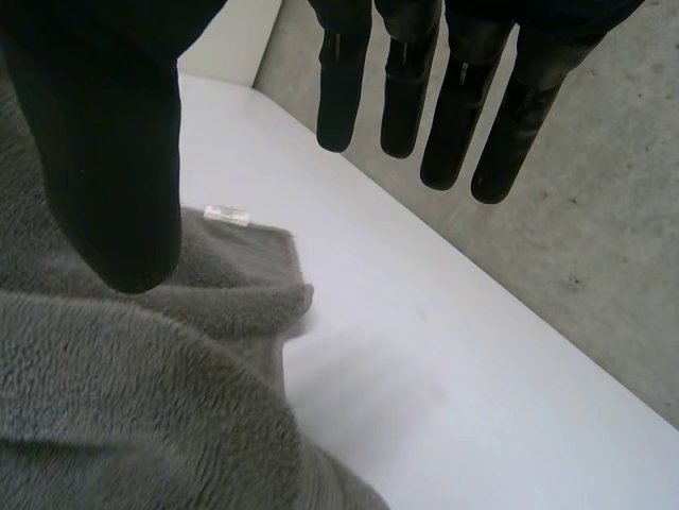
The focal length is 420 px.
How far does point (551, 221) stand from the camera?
61.8cm

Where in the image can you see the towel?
[128,404]

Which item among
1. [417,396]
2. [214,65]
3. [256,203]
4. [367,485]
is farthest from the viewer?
[214,65]

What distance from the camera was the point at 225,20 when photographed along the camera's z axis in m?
0.813

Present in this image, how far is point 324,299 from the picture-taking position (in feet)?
1.376

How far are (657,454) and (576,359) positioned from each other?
5.30 inches

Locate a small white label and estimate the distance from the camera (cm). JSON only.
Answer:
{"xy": [225, 213], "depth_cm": 46.5}

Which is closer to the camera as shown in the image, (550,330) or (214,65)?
(550,330)

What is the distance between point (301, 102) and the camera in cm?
89.1

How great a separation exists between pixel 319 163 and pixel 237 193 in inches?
10.30

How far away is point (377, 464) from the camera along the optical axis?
0.294m

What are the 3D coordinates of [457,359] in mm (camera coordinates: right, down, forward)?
(129, 114, 441)

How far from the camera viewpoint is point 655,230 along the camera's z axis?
54.3 cm

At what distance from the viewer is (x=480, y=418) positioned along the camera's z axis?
38.3cm

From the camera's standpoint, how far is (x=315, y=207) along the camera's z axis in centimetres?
58.6

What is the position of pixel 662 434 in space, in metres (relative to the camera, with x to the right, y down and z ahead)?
(0.415, 0.232, 0.526)

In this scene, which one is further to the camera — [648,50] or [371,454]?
[648,50]

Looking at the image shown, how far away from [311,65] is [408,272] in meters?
0.534

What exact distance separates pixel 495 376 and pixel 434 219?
13.51 inches
